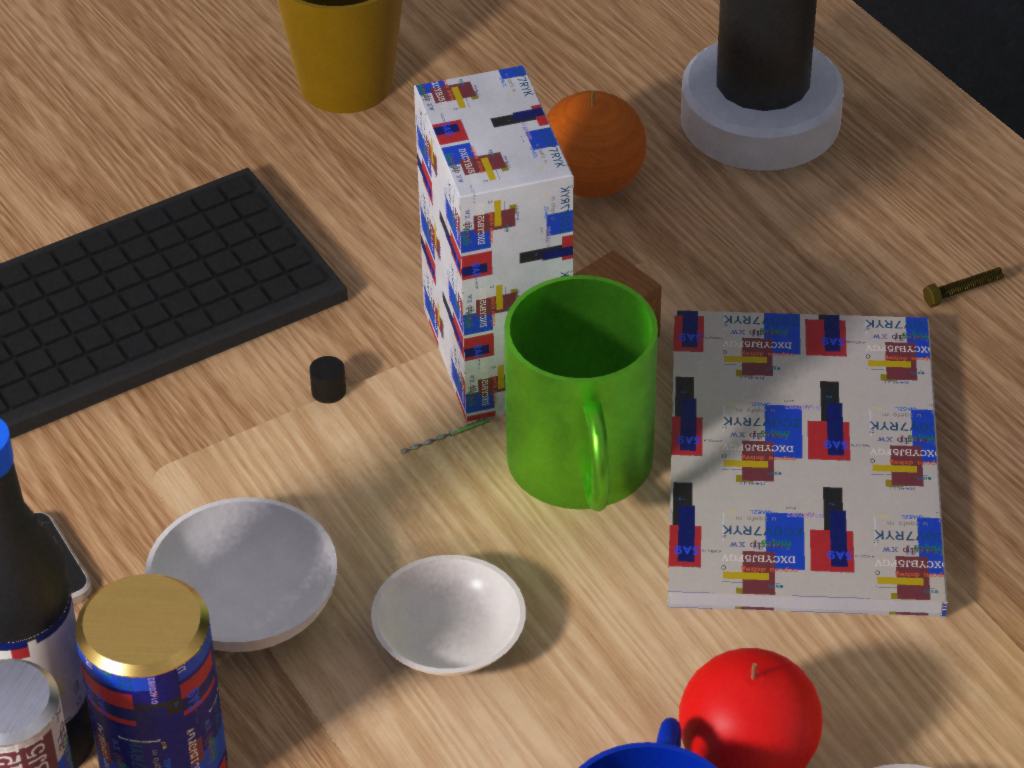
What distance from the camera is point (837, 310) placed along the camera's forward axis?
69.69 inches

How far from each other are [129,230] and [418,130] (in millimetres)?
233

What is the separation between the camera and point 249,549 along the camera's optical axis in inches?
64.17

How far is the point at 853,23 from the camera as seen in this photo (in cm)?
196.4

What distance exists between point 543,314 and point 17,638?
0.373m

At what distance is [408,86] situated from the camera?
6.310 ft

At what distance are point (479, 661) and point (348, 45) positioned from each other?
46.8 centimetres

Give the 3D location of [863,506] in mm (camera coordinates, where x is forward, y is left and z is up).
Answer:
(1638, -196, -68)

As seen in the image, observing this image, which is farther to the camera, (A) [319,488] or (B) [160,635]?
(A) [319,488]

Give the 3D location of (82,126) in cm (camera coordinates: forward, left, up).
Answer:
(189.9, 27.8, 16.7)

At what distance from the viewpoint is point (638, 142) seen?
181.4cm

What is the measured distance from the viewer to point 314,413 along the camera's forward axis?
1.713m

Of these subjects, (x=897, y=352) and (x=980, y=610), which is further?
(x=897, y=352)

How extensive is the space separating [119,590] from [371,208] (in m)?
0.449

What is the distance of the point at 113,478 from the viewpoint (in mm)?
1679

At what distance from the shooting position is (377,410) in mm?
1714

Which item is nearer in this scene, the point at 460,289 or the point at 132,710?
the point at 132,710
